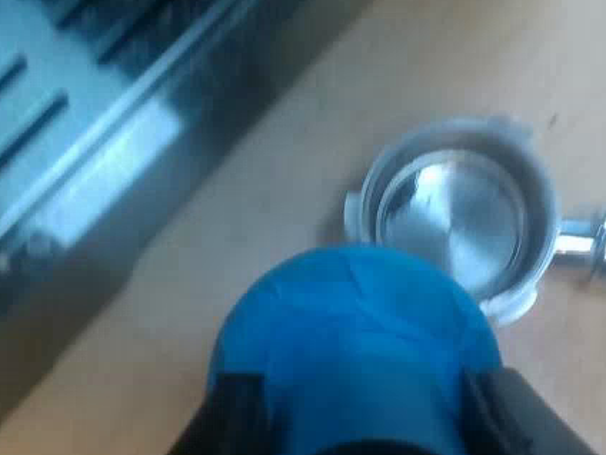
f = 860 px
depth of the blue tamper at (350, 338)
11.7 centimeters
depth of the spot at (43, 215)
23.6 centimeters
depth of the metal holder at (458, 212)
27.4 centimeters
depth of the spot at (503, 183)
27.0 centimeters
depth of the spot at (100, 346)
28.3 centimeters
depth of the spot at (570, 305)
29.2 centimeters
